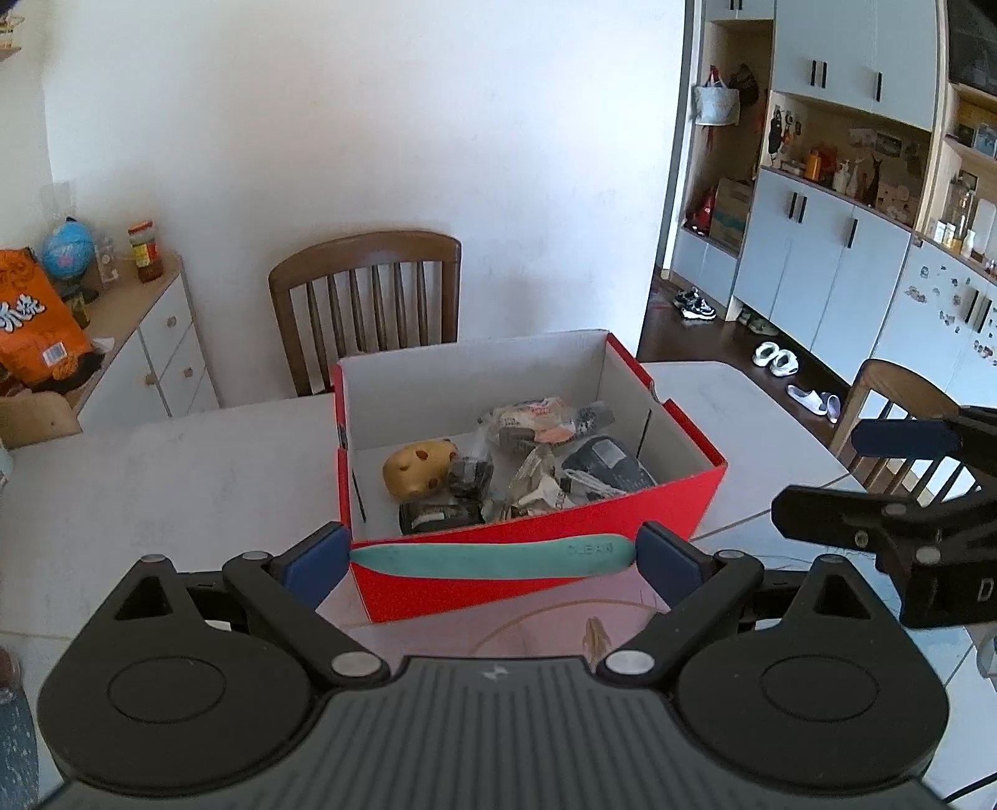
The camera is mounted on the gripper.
Which is nearest the camera out of the red box and the yellow spotted toy?
=> the red box
how far apart the wooden chair seen at (380, 249) and the red box seen at (697, 493)
=> 35.4 inches
Which lies at a shorter distance from the camera: the wooden chair or the dark pouch?
=> the dark pouch
